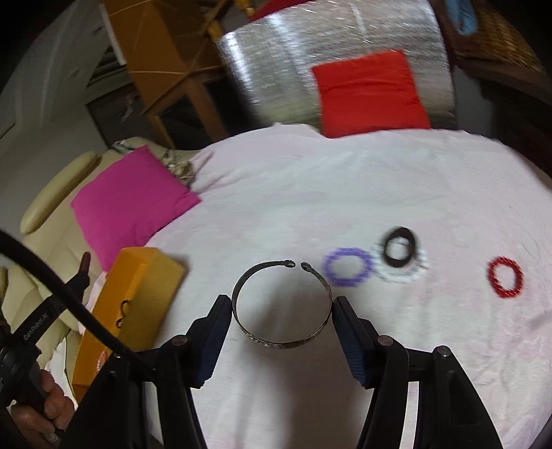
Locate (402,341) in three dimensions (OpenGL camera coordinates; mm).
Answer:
(110, -87, -151)

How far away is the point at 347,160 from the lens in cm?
42.6

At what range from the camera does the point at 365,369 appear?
6.4 centimetres

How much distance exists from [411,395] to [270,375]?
0.436 ft

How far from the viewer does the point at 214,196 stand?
57.1 cm

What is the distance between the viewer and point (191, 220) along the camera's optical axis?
50.5 centimetres

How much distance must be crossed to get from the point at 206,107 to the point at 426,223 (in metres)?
0.962

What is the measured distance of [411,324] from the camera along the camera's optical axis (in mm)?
158

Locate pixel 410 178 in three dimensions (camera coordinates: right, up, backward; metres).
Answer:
(0.228, 0.113, -0.304)

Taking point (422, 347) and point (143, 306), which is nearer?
point (422, 347)

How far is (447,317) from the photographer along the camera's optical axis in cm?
14.4

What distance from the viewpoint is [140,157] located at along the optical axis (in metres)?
0.583

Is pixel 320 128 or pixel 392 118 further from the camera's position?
pixel 320 128

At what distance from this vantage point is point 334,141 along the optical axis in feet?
1.760

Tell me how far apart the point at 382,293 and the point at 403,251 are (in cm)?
6.1

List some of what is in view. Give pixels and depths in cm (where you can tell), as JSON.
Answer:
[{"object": "red cushion", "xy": [371, 92], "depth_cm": 56.2}, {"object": "pink-covered table", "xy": [345, 193], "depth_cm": 33.4}, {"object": "metal cuff bangle", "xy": [281, 340]}, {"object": "black ring", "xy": [400, 246]}, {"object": "red bead bracelet", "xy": [505, 276]}, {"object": "purple bead bracelet", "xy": [347, 268]}]

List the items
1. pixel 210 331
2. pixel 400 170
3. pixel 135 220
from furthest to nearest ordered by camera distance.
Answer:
1. pixel 135 220
2. pixel 400 170
3. pixel 210 331

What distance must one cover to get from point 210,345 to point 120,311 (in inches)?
16.92
